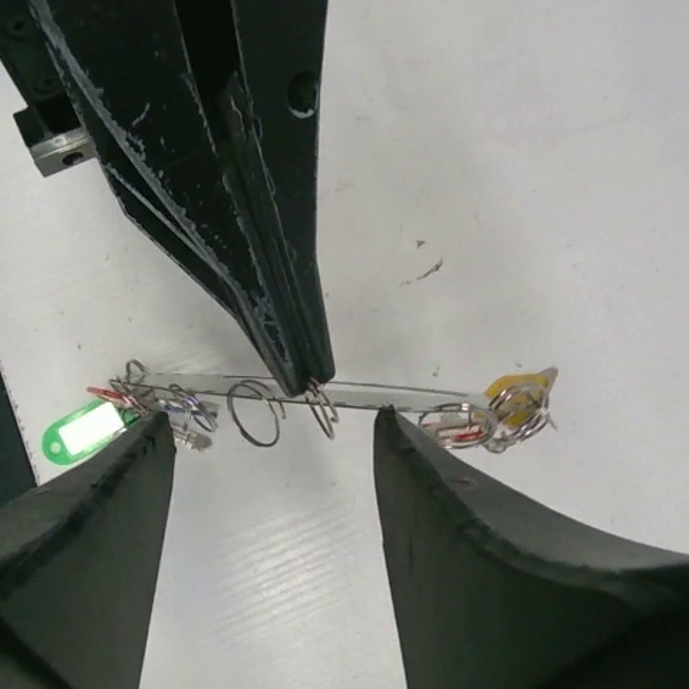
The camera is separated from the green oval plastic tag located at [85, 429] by 12.3 inches.
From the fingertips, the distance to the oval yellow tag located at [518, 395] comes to 8.9 inches.
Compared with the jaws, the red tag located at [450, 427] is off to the right.
